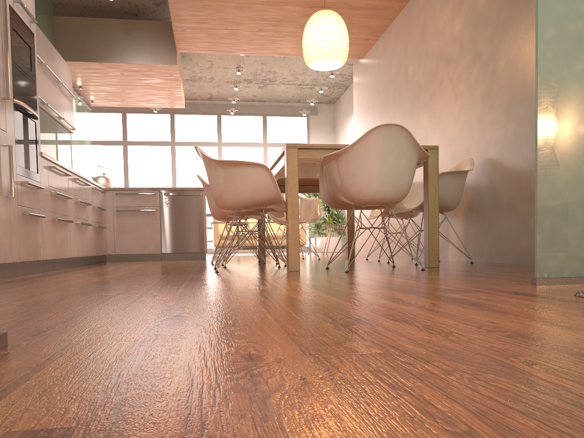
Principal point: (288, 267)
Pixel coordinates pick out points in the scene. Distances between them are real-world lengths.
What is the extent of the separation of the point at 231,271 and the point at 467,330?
2553 mm

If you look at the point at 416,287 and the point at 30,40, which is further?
the point at 30,40

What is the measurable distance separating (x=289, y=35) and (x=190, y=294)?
5419mm

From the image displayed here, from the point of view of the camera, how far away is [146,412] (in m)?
0.53

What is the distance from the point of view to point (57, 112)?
5130 mm

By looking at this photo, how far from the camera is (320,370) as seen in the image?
27.0 inches

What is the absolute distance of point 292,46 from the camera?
6.66 metres

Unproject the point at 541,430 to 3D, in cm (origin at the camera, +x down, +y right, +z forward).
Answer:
(15, 23, 45)

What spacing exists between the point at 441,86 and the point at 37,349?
4.73 m

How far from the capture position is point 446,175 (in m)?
3.82

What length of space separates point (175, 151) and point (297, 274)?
898 cm

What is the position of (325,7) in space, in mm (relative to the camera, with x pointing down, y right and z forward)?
(-2889, 419, 5589)

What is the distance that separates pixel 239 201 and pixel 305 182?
1760 mm

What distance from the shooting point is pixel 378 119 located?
21.5 feet

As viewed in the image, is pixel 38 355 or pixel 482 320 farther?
pixel 482 320

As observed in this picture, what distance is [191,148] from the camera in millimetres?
11165

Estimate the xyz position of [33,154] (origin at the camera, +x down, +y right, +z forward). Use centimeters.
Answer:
(-82, -183, 361)

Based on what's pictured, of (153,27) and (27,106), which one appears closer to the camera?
(27,106)

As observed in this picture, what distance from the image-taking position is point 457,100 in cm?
449

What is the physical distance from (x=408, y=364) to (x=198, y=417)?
0.33 m

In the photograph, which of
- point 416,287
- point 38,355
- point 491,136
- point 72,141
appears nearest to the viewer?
point 38,355

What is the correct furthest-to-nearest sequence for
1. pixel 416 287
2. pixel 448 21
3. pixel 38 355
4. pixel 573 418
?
1. pixel 448 21
2. pixel 416 287
3. pixel 38 355
4. pixel 573 418

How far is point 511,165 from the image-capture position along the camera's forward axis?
3.72 meters
